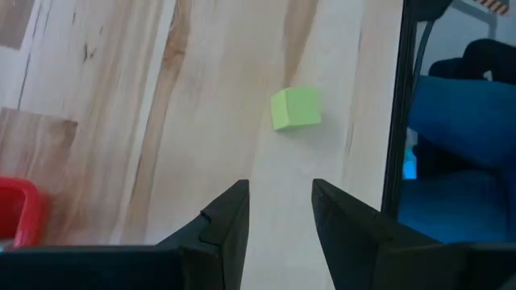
<question>What horizontal direction, left or right, takes the yellow-green block at (294,103) to the red plastic slotted bin at (29,214) in this picture?</question>
<answer>left</answer>
<question>If the goal is to widen the gap to the yellow-green block at (294,103), should the gripper travel up or down in the image?</question>
<answer>down</answer>
<question>To drag the red plastic slotted bin at (29,214) across to the yellow-green block at (294,103), does it go up or down in the image?</question>
<answer>up</answer>
